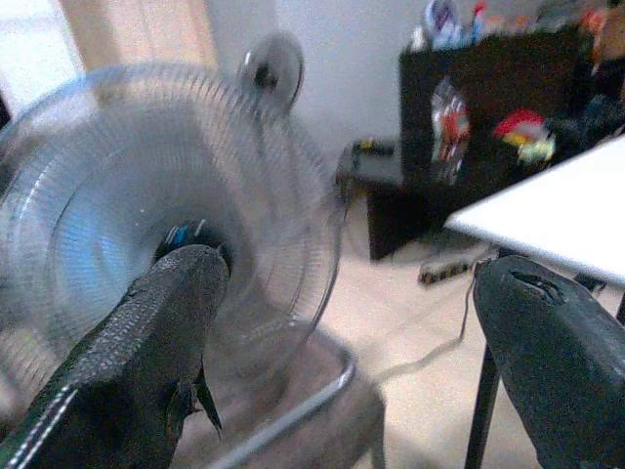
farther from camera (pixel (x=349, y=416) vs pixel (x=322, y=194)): Pixel (x=349, y=416).
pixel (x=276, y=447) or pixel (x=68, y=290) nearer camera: Pixel (x=68, y=290).
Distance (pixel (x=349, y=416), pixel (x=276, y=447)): 12.0 cm.
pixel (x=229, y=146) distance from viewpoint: 46.1 cm.
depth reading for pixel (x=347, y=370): 66.4 cm.
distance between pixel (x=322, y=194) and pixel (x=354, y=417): 35.6 cm.
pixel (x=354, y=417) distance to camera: 62.6 cm.
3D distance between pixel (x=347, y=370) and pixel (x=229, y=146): 41.5 cm.
